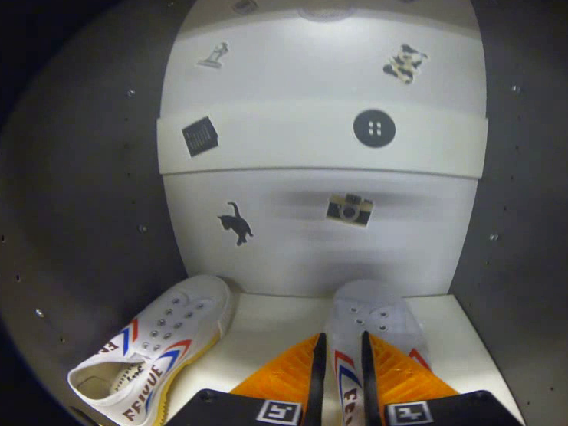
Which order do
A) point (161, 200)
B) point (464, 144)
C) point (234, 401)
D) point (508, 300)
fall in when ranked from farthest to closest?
point (161, 200) → point (464, 144) → point (508, 300) → point (234, 401)

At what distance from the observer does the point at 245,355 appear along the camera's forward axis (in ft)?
0.616

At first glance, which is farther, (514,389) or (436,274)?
(436,274)

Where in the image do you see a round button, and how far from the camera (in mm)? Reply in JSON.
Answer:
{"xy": [374, 128], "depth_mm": 202}

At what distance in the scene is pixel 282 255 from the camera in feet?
0.860

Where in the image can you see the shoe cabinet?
(84, 205)

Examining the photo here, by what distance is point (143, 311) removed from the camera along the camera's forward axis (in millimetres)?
203

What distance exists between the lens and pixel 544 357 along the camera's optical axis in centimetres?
6.5

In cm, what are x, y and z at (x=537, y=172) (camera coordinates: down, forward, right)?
(-4.2, 10.7, 17.1)

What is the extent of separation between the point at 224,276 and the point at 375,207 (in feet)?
0.643

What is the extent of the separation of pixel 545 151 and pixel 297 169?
20.8 centimetres

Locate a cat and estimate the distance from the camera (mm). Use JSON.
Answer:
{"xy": [235, 222], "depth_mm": 260}

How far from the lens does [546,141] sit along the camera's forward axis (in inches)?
3.67

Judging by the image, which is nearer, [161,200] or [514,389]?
[514,389]

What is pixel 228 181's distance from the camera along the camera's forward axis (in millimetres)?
247

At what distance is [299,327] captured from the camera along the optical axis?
8.58 inches

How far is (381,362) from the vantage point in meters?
0.095

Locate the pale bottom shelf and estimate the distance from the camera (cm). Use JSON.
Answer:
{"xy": [268, 328], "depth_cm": 22.0}

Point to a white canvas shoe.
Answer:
(354, 332)

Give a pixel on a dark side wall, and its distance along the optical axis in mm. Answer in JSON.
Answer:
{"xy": [559, 221], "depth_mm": 84}

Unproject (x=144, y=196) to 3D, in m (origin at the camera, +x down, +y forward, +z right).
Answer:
(-0.023, 0.235, -0.149)

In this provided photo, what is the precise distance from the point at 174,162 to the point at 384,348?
10.55 inches

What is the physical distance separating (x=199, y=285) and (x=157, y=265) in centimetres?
5.5
